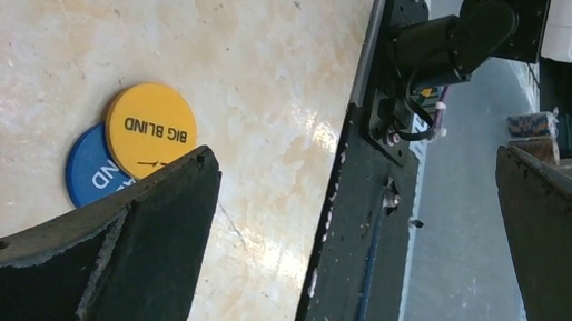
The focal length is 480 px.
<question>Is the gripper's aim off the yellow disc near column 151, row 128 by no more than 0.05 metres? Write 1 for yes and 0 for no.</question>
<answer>0</answer>
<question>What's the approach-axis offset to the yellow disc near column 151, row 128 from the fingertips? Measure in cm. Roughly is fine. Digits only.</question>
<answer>5</answer>
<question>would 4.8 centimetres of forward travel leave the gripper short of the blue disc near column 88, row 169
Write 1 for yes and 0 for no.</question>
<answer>0</answer>
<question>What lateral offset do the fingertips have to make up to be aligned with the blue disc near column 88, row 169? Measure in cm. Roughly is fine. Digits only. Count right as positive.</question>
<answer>-11</answer>
